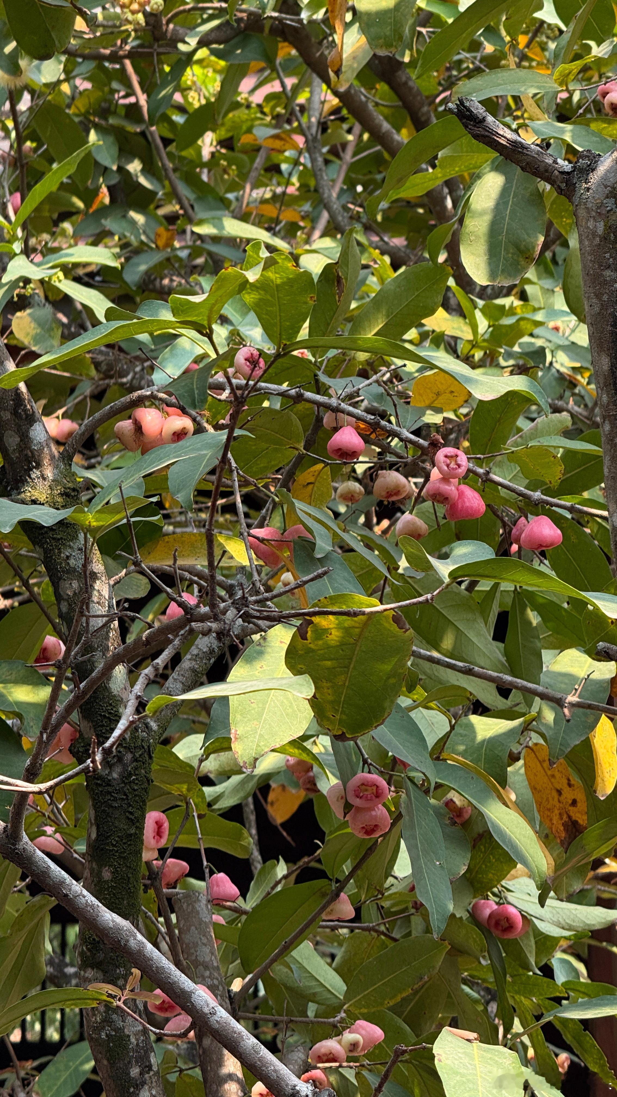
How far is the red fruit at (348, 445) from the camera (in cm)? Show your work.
Edge pixels: (354, 428), (331, 457)
Physical size: about 3.2 cm
Size in the image = sqrt((354 - 331)^2 + (457 - 428)^2) = 37 px
Focal length: about 3450 px
Distance from the camera = focal length * physical size / size in the image = 3450 * 3.2 / 37 = 298.4 cm
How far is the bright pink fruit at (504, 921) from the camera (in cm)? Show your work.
Edge pixels: (486, 922), (522, 922)
Physical size: about 3.3 cm
Size in the image = 522 - 486 = 36 px
Distance from the camera = focal length * physical size / size in the image = 3450 * 3.3 / 36 = 316.2 cm
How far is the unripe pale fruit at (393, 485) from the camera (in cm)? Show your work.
Edge pixels: (373, 486), (410, 486)
Physical size: about 3.4 cm
Size in the image = 410 - 373 = 37 px
Distance from the camera = focal length * physical size / size in the image = 3450 * 3.4 / 37 = 317.0 cm
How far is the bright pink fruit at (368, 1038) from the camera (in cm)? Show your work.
Edge pixels: (357, 1052), (384, 1033)
Physical size: about 2.9 cm
Size in the image = sqrt((384 - 357)^2 + (1052 - 1033)^2) = 33 px
Distance from the camera = focal length * physical size / size in the image = 3450 * 2.9 / 33 = 303.2 cm
